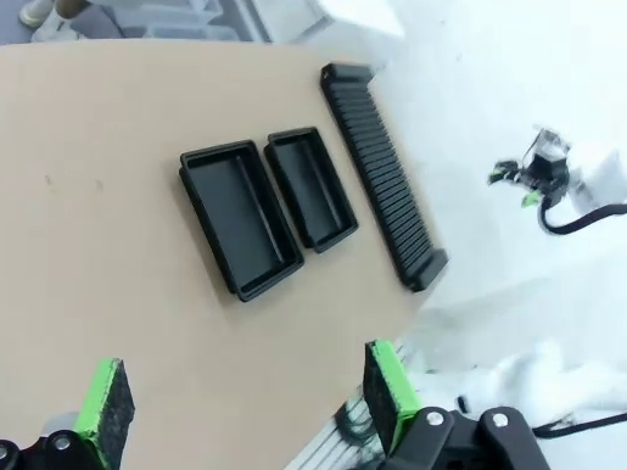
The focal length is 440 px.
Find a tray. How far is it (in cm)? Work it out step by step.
Position in the image: (225, 179)
Edges: (212, 147), (271, 286)
Size in the image = sqrt((271 - 212)^2 + (286 - 147)^2) = 151 px
True size: about 18.8 cm
Distance from the camera = focal length * true size / size in the image = 440 * 18.8 / 151 = 54.8 cm
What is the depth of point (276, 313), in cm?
57.2
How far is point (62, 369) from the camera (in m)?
0.359
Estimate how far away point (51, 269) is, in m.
0.381
